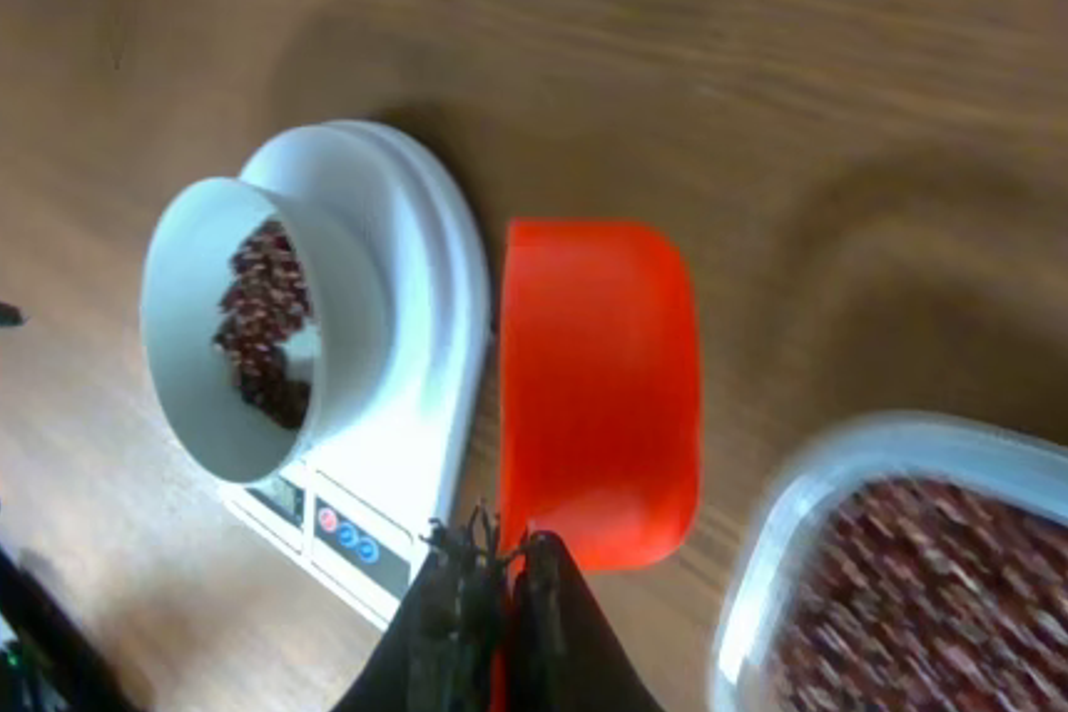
- width (the orange scoop): 1.2 inches
- sensor-to-bowl at pixel (235,439) distance: 13.5 inches
- length of the orange scoop: 2.1 inches
- viewer distance to the scale: 14.7 inches
